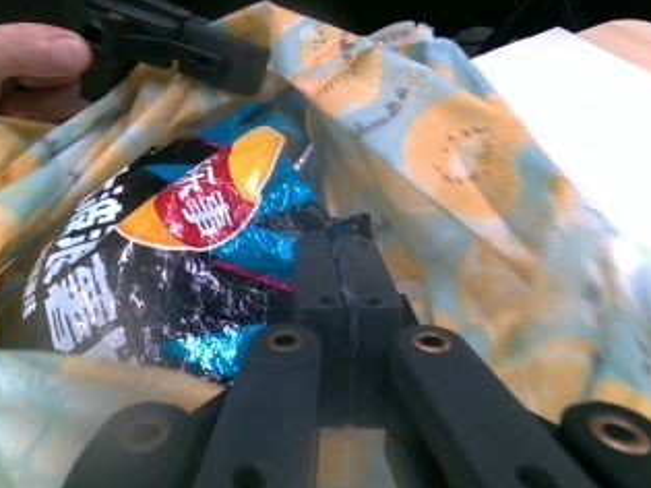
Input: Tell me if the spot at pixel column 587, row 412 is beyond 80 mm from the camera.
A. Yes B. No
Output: B
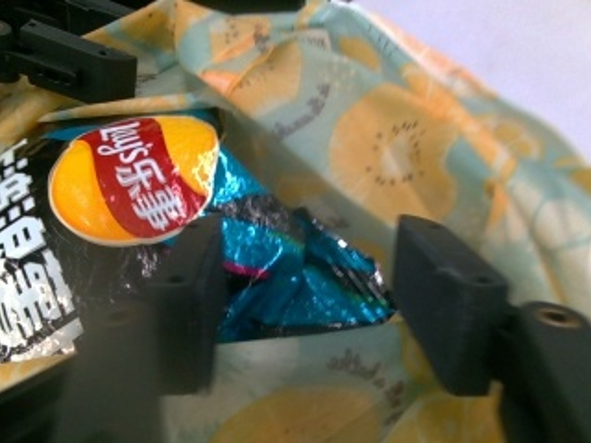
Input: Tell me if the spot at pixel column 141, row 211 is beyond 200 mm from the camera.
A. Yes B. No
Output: B
